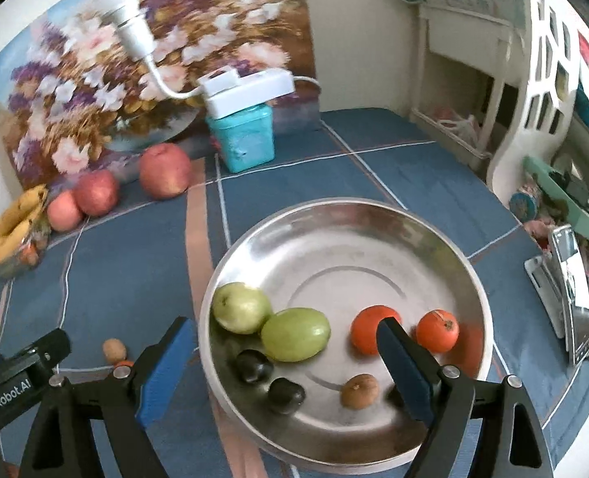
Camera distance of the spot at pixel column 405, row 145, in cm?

38.6 cm.

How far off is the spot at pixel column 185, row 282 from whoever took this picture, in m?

0.227 m.

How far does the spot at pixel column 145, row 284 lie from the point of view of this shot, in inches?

8.9 in.

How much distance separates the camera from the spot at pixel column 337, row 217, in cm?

25.0 cm.

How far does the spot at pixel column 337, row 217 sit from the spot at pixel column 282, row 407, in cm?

18.0 cm.

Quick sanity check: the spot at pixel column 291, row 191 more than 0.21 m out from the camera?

Yes.

